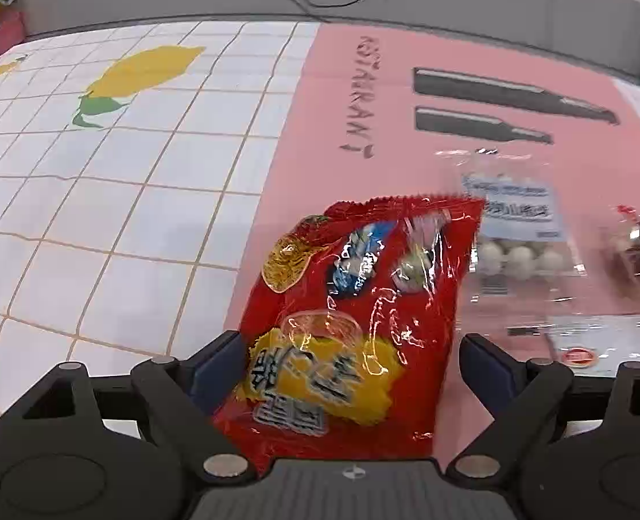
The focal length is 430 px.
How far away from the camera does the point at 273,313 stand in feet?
0.464

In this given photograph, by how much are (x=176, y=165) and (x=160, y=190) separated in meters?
0.020

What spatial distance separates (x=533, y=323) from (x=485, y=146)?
0.122 m

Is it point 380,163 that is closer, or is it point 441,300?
point 441,300

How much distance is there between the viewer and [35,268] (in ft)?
0.634

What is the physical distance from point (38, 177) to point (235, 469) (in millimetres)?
257

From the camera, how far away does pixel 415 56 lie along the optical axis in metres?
0.310

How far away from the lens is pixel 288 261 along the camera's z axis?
0.149 metres

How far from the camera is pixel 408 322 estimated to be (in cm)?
12.5

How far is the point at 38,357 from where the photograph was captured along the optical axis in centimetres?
16.5

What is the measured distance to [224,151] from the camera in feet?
0.794

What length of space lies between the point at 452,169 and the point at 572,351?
4.82 inches

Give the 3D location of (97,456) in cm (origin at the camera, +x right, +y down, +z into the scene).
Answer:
(-3.8, 3.3, 6.0)

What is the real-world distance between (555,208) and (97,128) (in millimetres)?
290

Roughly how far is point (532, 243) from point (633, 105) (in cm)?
25.4

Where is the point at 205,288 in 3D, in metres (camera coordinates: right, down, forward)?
(-0.052, 0.013, 0.189)

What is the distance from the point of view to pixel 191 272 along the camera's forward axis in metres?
0.194

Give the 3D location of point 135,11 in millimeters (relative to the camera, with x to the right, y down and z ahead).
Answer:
(-667, -857, 1225)

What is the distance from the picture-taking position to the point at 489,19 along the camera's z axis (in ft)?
3.681

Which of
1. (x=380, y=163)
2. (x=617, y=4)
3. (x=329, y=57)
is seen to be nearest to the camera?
(x=380, y=163)

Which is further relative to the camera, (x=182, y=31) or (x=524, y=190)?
(x=182, y=31)

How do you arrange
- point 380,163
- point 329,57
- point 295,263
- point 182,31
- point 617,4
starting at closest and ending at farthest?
point 295,263 < point 380,163 < point 329,57 < point 182,31 < point 617,4
